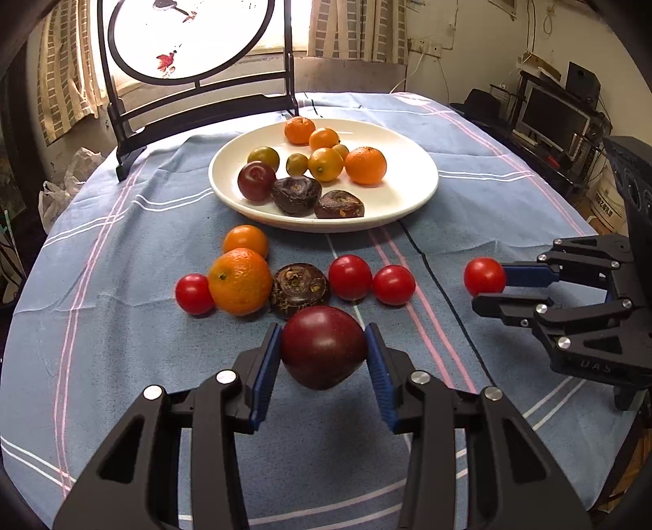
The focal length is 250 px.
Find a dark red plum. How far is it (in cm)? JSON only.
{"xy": [322, 351], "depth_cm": 10.0}
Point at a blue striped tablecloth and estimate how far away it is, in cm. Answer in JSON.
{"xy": [123, 347], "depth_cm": 13.7}
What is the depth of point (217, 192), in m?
0.20
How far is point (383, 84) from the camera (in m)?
0.94
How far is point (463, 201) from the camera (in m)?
0.26
